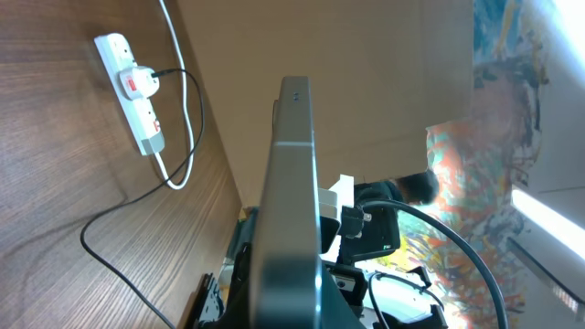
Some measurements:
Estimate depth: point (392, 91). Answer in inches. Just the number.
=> 34.5
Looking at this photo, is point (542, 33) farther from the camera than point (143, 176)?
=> Yes.
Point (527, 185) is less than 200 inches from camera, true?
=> Yes.
